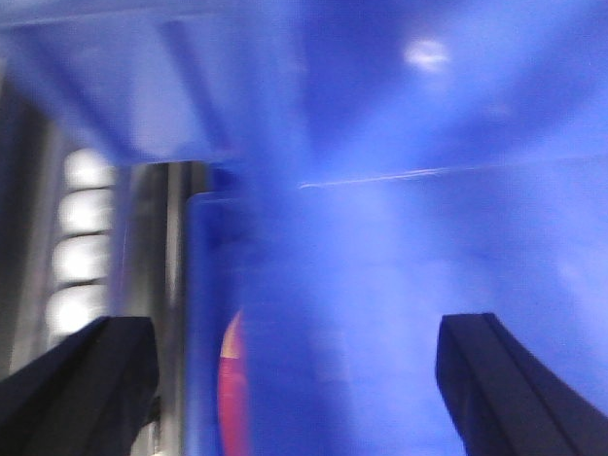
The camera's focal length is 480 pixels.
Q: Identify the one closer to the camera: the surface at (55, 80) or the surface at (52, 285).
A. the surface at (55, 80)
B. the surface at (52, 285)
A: A. the surface at (55, 80)
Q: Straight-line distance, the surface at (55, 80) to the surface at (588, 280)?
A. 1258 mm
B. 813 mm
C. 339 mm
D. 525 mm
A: C. 339 mm
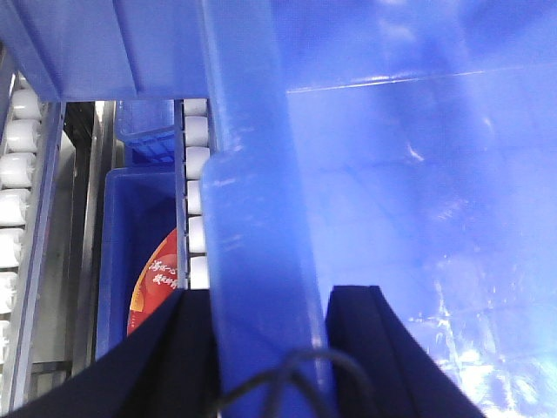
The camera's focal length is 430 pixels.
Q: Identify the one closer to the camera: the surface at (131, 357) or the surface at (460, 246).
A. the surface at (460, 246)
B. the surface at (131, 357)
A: B. the surface at (131, 357)
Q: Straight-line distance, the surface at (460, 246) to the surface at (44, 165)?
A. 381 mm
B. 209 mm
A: A. 381 mm
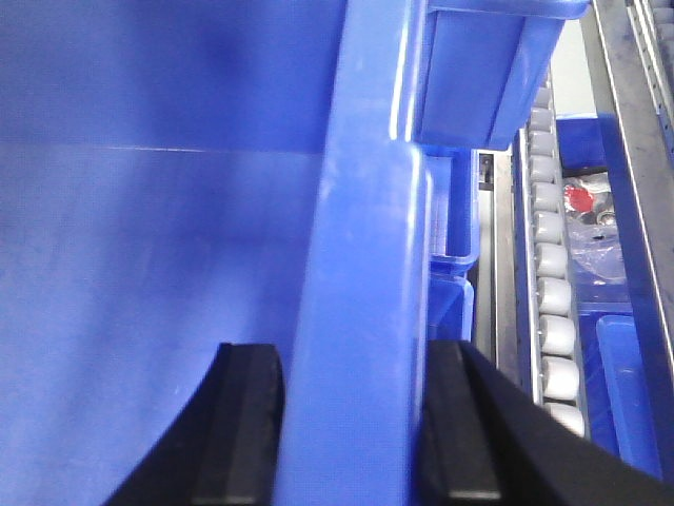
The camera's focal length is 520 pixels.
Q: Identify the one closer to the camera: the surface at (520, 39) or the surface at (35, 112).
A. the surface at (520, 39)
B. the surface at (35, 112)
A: B. the surface at (35, 112)
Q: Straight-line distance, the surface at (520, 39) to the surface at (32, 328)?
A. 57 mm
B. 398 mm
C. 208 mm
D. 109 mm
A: B. 398 mm
